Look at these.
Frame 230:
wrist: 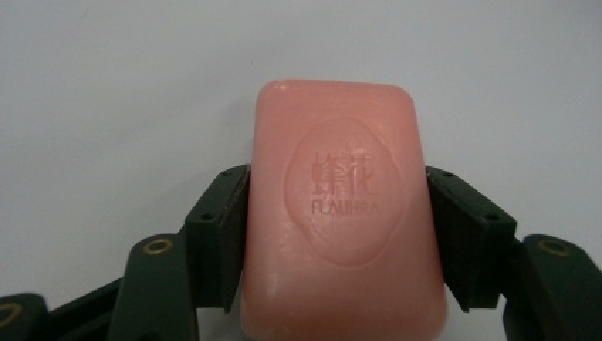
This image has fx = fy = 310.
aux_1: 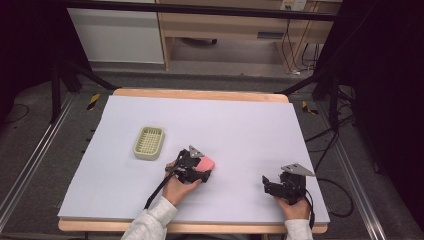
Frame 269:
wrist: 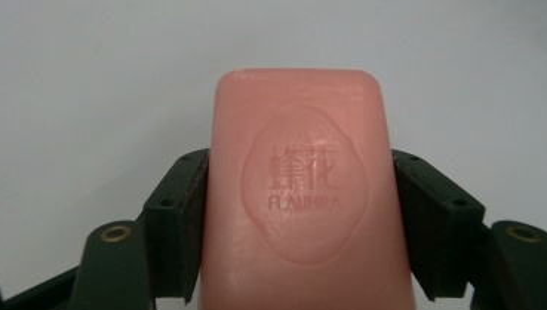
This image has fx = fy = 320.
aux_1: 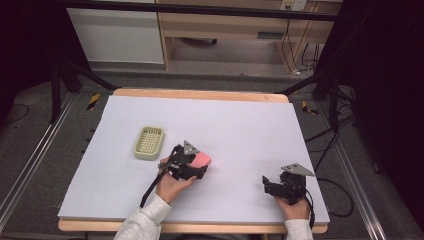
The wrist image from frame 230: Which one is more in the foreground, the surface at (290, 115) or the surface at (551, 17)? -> The surface at (290, 115).
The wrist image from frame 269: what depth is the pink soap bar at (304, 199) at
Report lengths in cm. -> About 7.2cm.
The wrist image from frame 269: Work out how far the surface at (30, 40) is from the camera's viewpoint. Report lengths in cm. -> About 17.7cm.
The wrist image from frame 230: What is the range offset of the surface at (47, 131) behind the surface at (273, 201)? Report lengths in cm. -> About 4.4cm.
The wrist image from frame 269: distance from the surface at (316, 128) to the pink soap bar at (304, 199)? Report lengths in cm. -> About 1.8cm.
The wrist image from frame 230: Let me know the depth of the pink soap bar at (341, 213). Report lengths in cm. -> About 7.0cm.
